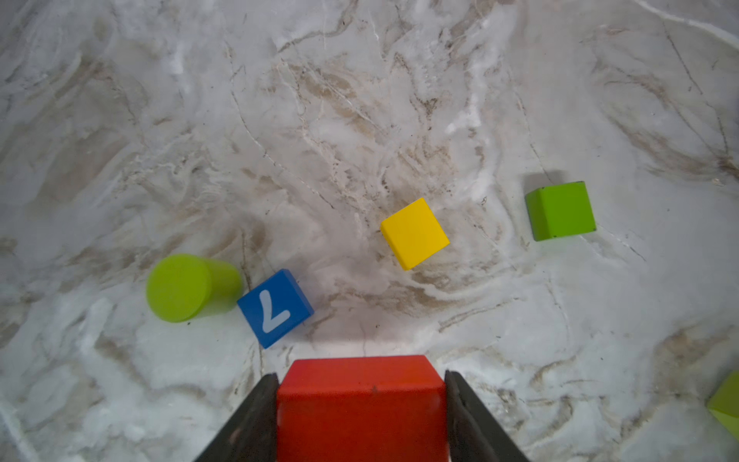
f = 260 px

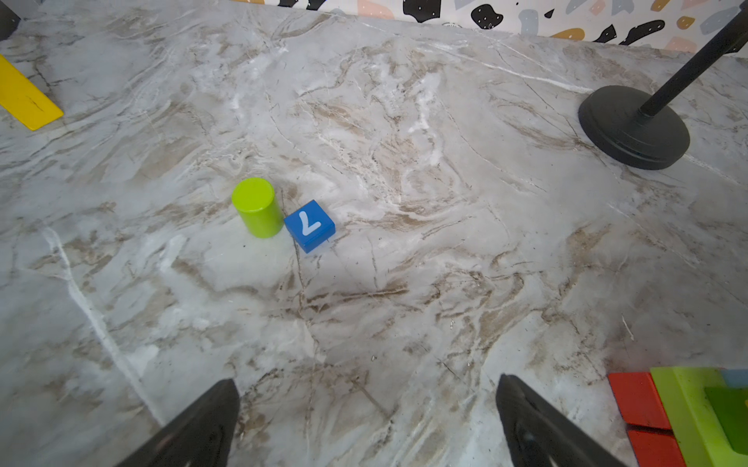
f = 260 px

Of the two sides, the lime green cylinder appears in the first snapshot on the left.
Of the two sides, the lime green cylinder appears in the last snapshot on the left.
